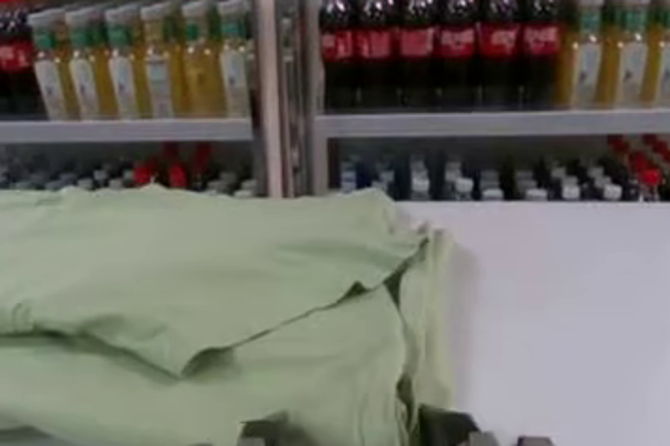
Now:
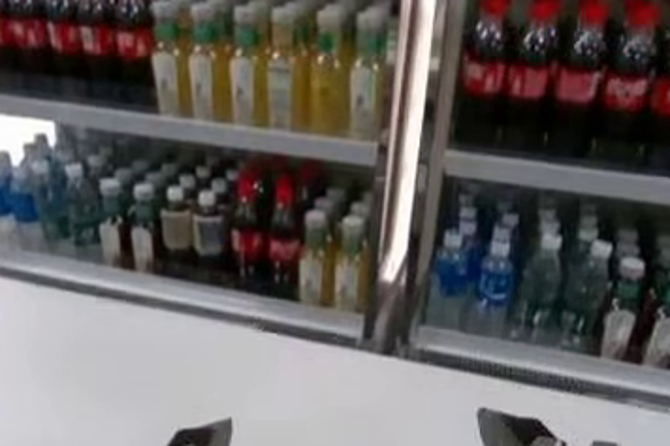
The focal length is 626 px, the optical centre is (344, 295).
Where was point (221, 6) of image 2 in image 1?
[93, 13]
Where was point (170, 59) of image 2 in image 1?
[51, 66]
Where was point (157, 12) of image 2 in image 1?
[33, 23]
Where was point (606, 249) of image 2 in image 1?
[468, 183]
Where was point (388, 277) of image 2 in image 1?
hidden
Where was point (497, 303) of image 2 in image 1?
hidden
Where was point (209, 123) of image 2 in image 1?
[98, 121]
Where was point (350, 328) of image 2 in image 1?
hidden
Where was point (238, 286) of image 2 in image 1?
hidden
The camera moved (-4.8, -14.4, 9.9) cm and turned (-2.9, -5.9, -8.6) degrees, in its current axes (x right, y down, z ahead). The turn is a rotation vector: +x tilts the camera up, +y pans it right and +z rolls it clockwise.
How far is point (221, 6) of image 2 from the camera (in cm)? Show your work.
Match in image 1: (93, 13)
Lens distortion: small
With the camera's turn undone = (93, 13) rotated by (2.9, 5.9, 8.6) degrees = (206, -46)
Disparity in y = -46 − 6 = -52 px
Pixels from centre = -46 − 295 = -341 px
Depth = (focal length × move down − pixels from centre × move ahead) / disparity = (626 × (-14.4) − (-341) × 9.9) / (-52) = (-9014.4 − (-3375.9)) / (-52) = -5638.5 / (-52) = 108.4 cm
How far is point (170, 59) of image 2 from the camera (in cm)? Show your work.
Match in image 1: (51, 66)
Lens distortion: small
With the camera's turn undone = (51, 66) rotated by (2.9, 5.9, 8.6) degrees = (159, 3)
Disparity in y = 3 − 59 = -56 px
Pixels from centre = 3 − 295 = -292 px
Depth = (focal length × move down − pixels from centre × move ahead) / disparity = (626 × (-14.4) − (-292) × 9.9) / (-56) = (-9014.4 − (-2890.8)) / (-56) = -6123.6 / (-56) = 109.4 cm
